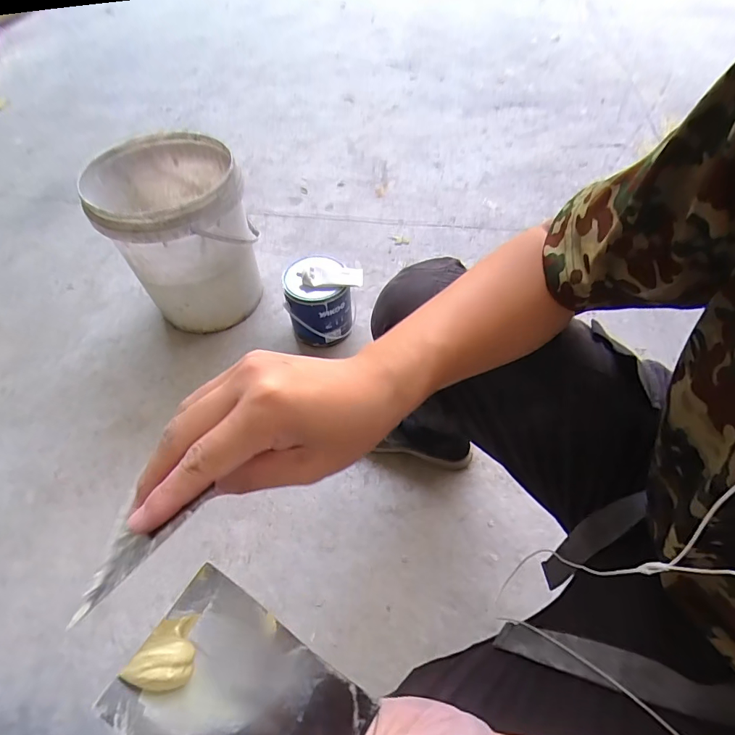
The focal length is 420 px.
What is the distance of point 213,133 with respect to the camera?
1790 mm

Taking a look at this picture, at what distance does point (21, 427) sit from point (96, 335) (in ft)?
0.84

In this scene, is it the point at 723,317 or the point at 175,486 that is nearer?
the point at 175,486

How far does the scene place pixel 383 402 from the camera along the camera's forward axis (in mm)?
246

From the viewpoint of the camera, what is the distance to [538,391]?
42.0cm

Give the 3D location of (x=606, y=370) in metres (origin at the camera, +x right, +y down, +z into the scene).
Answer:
(0.235, 0.003, 0.416)

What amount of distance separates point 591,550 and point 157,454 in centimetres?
43.6

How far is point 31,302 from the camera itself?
1125 millimetres

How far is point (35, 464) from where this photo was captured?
838 mm

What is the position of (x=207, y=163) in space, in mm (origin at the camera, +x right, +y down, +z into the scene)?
(-362, -462, 959)

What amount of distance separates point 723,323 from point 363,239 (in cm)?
110.4

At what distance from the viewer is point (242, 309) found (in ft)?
3.37

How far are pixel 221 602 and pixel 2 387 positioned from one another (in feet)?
3.47

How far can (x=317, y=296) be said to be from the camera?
910 mm

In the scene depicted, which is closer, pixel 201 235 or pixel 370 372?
pixel 370 372

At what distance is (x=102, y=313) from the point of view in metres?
1.07

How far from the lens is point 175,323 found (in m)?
1.05

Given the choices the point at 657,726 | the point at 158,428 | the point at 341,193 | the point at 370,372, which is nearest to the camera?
the point at 370,372

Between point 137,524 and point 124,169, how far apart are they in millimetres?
1012

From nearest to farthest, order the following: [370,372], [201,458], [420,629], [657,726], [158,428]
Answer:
[201,458] < [370,372] < [657,726] < [420,629] < [158,428]

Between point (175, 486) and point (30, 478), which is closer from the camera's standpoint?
point (175, 486)

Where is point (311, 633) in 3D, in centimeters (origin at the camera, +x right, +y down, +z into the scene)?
(-9.2, 43.3, 69.0)

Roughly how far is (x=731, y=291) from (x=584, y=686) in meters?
0.35
